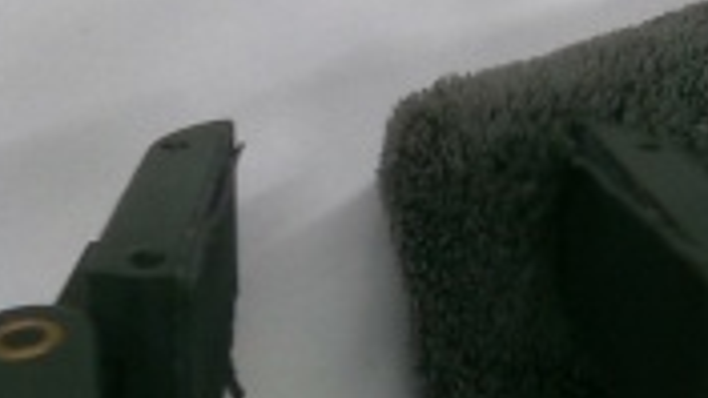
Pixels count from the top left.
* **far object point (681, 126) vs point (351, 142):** point (351, 142)
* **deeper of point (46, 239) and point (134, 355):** point (46, 239)
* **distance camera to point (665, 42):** 10.5 centimetres
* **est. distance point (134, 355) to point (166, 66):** 6.7 centimetres
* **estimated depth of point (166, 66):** 12.9 centimetres
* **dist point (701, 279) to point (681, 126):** 3.5 centimetres
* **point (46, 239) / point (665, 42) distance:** 8.3 centimetres
